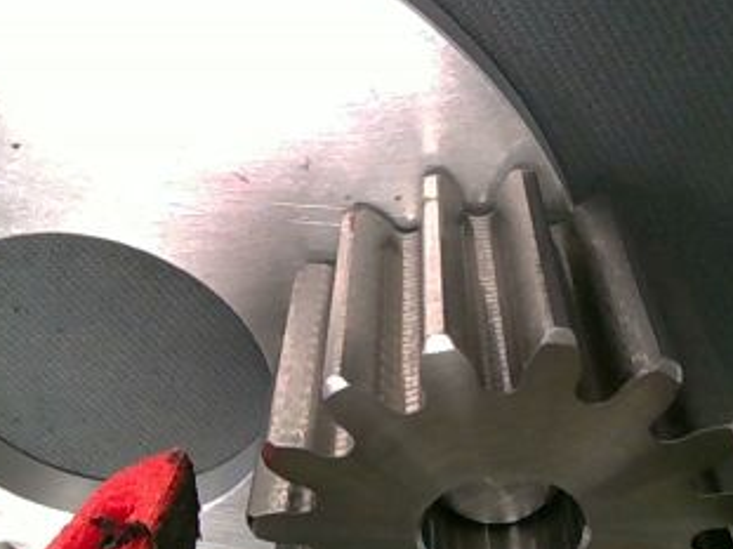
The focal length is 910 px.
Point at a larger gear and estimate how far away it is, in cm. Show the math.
Position in the image: (470, 477)
Opposite edges: (277, 379), (711, 469)
Apparent size = √((711 - 277)² + (469 - 379)²) = 443 px
Actual size ≈ 4.1 cm
Distance from the camera = focal length · actual size / apparent size = 910 · 4.1 / 443 = 8.4 cm
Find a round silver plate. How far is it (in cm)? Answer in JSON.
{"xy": [114, 45], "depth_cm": 9.8}
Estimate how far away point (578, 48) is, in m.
0.10
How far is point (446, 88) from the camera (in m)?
0.10
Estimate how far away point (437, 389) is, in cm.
7.6
